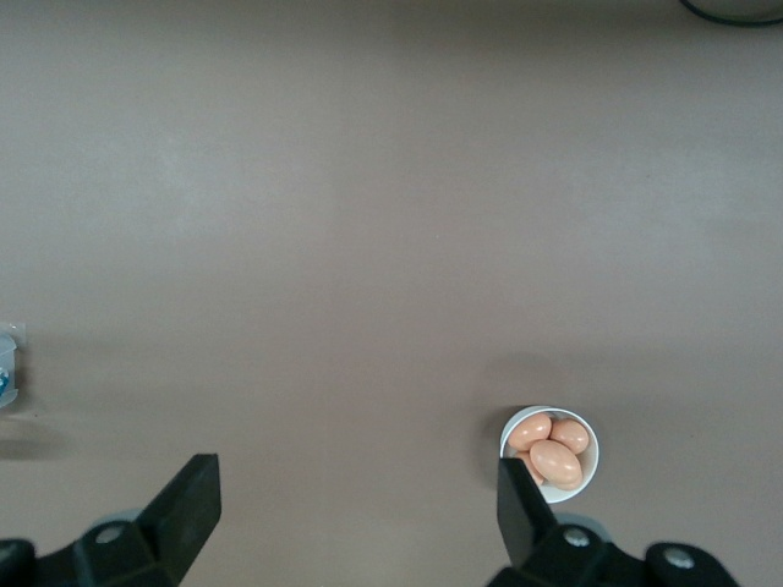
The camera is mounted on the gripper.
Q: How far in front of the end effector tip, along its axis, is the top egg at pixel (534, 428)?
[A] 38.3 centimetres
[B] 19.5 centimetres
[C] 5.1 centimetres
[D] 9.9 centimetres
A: A
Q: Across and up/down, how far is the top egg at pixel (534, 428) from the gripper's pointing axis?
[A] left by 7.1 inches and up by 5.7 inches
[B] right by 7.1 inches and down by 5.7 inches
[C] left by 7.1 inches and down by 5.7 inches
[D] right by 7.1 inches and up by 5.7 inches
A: B
